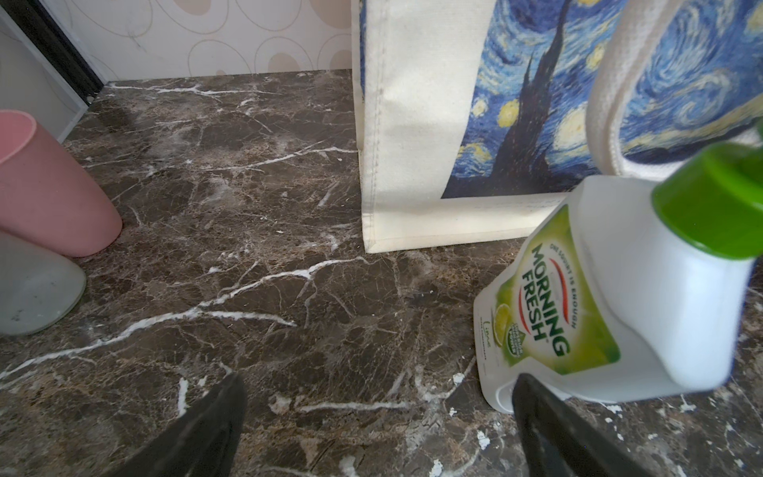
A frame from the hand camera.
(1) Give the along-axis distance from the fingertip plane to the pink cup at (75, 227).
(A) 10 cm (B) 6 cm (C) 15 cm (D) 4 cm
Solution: (C)
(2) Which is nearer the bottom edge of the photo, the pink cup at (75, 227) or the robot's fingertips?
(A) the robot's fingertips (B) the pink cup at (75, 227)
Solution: (A)
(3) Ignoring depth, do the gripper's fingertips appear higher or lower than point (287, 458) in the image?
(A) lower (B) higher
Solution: (B)
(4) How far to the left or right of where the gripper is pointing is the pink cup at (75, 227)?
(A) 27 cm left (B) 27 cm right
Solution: (A)
